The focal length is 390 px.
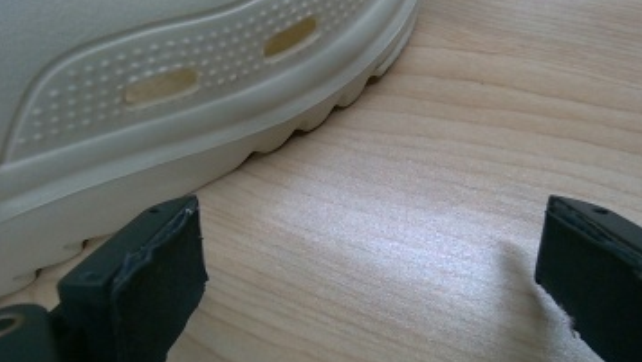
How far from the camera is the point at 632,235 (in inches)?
2.63

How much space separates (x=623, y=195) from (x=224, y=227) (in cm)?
11.8

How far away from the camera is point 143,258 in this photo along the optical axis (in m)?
0.066

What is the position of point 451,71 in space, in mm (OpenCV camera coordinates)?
(46, -38, 136)

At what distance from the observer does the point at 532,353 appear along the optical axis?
9.5cm

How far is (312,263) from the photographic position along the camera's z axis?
11.3 centimetres

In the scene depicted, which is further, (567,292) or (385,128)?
(385,128)

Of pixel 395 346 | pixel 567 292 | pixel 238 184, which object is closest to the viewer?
pixel 567 292

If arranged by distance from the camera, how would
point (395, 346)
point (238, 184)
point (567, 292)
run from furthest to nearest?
point (238, 184)
point (395, 346)
point (567, 292)

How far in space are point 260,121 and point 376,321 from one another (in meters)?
0.065

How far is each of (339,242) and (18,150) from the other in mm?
81

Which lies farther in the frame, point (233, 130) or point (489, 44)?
point (489, 44)

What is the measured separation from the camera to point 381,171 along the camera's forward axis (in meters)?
0.123

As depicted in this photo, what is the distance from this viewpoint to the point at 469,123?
0.126 m

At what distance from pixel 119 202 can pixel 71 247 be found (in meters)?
0.023

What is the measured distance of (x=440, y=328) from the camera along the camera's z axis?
0.101m

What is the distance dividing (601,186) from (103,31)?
134 mm

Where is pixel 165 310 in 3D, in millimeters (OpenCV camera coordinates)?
(-29, 24, 72)

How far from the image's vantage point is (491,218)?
0.112 meters

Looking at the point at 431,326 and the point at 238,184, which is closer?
the point at 431,326

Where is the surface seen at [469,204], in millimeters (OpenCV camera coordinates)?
(44, 7, 114)

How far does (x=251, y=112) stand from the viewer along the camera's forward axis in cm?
11.2

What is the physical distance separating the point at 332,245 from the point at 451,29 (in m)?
0.092
